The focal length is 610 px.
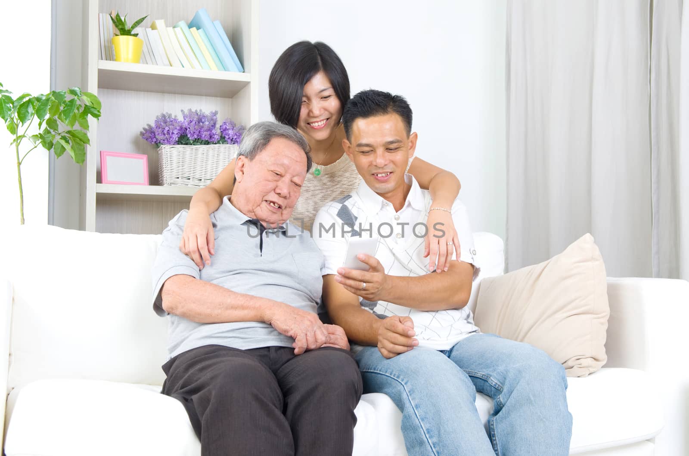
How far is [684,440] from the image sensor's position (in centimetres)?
160

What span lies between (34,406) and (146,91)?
6.67ft

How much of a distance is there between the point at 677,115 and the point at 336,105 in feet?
4.38

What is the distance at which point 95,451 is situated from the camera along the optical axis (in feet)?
3.60

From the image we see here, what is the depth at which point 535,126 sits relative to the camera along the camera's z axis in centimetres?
310

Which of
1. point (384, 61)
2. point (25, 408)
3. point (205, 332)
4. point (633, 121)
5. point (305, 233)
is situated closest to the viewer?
point (25, 408)

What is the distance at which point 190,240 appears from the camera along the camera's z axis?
4.67 feet

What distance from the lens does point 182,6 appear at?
9.64 feet

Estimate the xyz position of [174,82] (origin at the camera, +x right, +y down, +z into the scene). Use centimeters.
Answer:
(-75, -65, 272)

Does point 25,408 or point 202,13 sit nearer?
point 25,408

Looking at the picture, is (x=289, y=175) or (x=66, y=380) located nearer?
(x=66, y=380)

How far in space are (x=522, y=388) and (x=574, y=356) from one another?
35cm

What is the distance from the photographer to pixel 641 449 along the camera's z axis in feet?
4.97

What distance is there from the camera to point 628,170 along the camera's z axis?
2.50 meters

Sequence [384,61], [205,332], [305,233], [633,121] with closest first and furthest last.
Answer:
[205,332] < [305,233] < [633,121] < [384,61]

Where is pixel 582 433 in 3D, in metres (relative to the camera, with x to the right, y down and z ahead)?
(0.55, 0.47, 1.41)

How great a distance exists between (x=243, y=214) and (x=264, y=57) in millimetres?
1652

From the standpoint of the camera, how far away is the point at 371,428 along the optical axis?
1.28m

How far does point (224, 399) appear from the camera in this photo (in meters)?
1.10

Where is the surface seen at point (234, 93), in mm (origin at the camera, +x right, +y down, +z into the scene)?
(-520, -638, 2889)

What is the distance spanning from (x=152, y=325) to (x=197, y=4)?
75.8 inches

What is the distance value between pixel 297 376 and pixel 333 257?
434 mm
